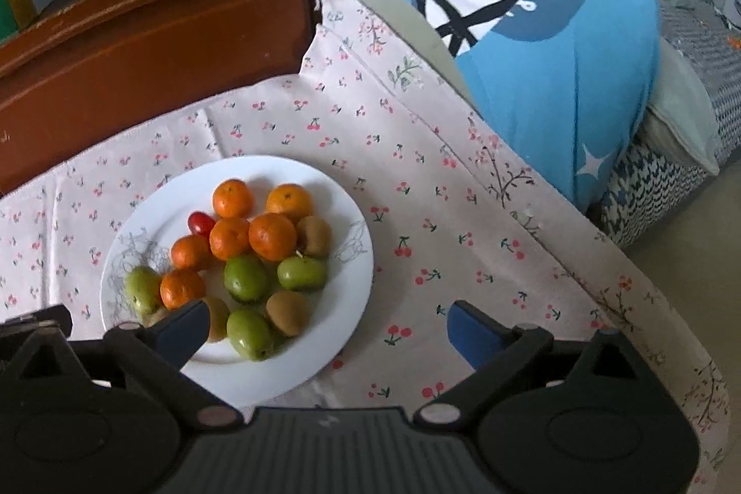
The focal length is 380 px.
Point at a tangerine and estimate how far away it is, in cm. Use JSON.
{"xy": [229, 234], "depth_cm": 24.9}
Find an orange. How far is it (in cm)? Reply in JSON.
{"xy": [272, 234], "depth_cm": 23.7}
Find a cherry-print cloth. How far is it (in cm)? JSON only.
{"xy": [461, 218], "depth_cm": 26.6}
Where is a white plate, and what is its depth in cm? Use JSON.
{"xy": [144, 241], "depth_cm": 27.7}
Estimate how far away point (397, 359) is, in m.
0.217
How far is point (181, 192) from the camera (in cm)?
30.3
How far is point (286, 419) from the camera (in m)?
0.055
